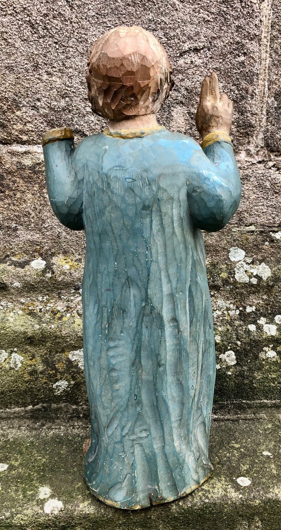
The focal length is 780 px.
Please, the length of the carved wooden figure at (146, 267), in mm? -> Maybe 490 millimeters.
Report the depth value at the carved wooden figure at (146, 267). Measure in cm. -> 79.2 centimeters from the camera.
